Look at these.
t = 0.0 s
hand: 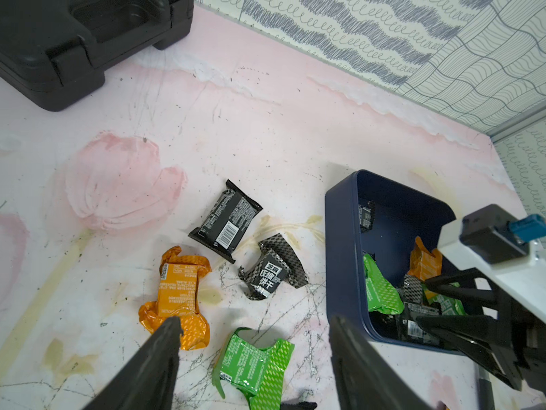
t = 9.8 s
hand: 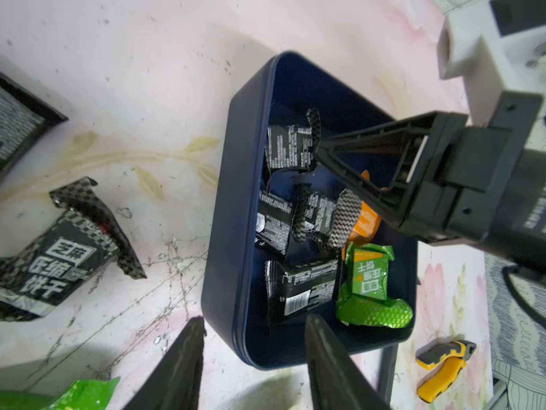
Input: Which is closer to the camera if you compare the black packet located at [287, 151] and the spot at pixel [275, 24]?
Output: the black packet located at [287, 151]
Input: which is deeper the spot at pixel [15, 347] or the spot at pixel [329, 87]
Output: the spot at pixel [329, 87]
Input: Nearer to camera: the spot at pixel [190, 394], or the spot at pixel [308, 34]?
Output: the spot at pixel [190, 394]
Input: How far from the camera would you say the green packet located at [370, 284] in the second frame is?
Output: about 234 mm
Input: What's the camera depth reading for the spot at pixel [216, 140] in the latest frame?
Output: about 179 mm
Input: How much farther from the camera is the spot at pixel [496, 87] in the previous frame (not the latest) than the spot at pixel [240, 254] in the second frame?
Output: 477 mm
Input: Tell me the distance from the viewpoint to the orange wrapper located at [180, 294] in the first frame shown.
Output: about 200 mm
